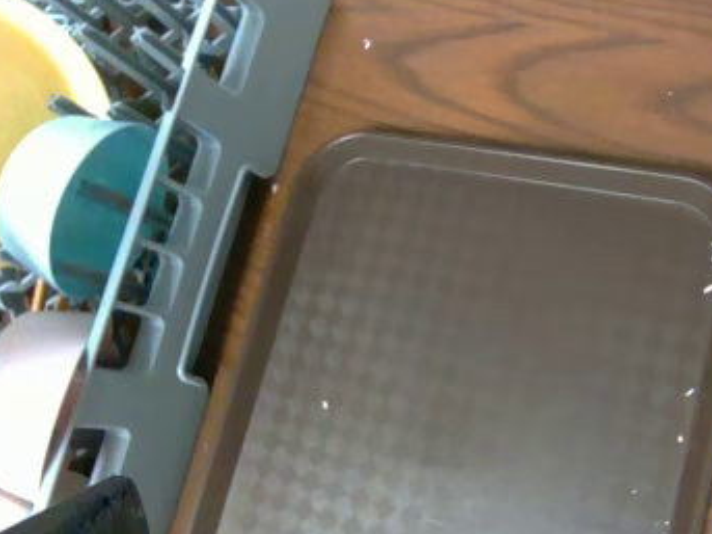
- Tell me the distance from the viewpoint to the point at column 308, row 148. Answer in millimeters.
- roughly 504 mm
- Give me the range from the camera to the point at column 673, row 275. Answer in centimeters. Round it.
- roughly 37 cm
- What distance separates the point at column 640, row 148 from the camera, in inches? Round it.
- roughly 16 in
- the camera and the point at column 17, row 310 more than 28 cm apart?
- yes
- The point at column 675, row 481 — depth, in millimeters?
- roughly 337 mm
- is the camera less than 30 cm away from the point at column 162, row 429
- no
